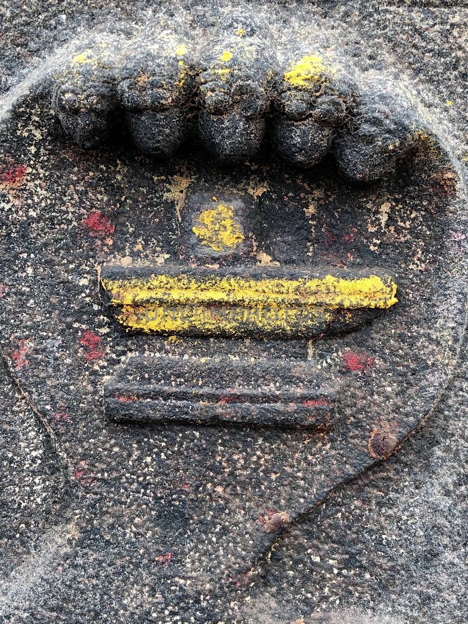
1. Not the pixel distance, the real one: how far is point [21, 296] from the carved rectangular block at pixel [220, 393]?
(A) 5 inches
(B) 8 inches
(C) 3 inches
(D) 4 inches
(A)
2. What's the depth to point [228, 321]?
(A) 6 inches
(B) 9 inches
(C) 13 inches
(D) 20 inches
(D)
3. Give me the depth of the carved rectangular block at pixel [220, 393].
(A) 20 inches
(B) 11 inches
(A)
4. Straight-line distance, point [160, 452] to point [448, 22]?
(A) 6 inches
(B) 13 inches
(B)
5. If I'm looking through this camera, how far away is point [448, 22]?
(A) 33 inches
(B) 20 inches
(C) 7 inches
(D) 12 inches
(B)
6. Checking: how far is point [160, 452] from my camera right now?
(A) 30 inches
(B) 42 inches
(C) 60 inches
(D) 21 inches
(D)
7. Depth estimate for point [21, 296], please.
(A) 20 inches
(B) 11 inches
(A)
